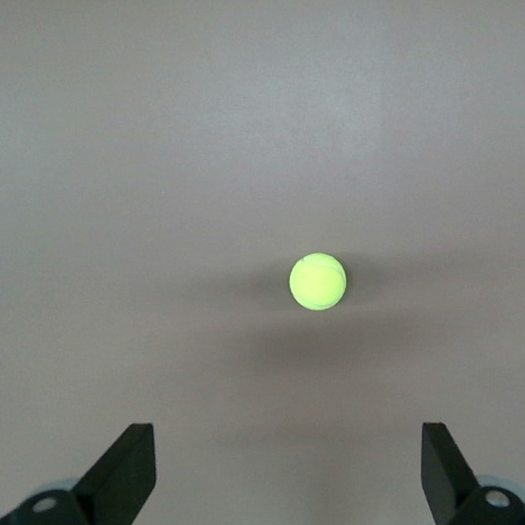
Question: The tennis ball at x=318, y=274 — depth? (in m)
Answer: approximately 0.480 m

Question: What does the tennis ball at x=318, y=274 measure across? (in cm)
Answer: approximately 6.1 cm

